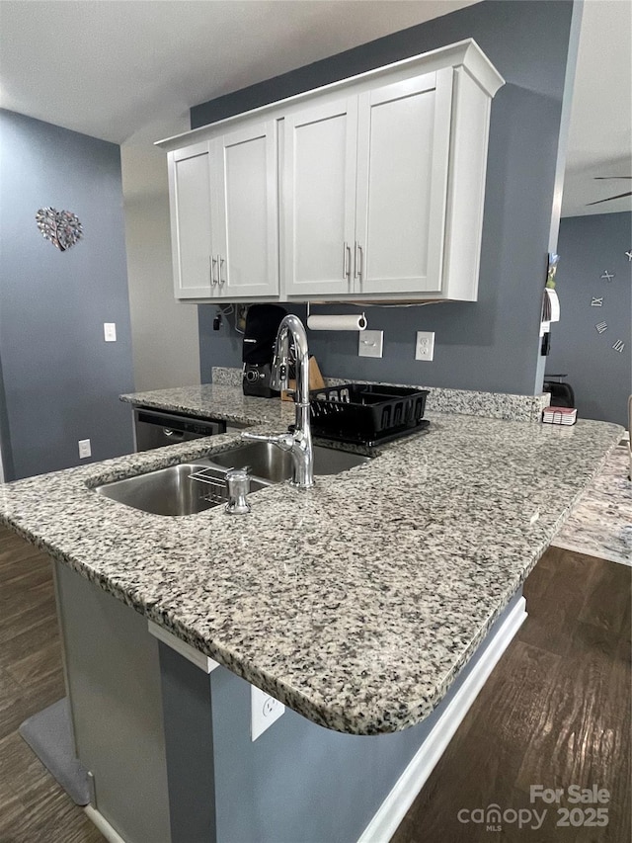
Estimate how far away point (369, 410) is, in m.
1.633
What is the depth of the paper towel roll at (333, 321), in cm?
211.5
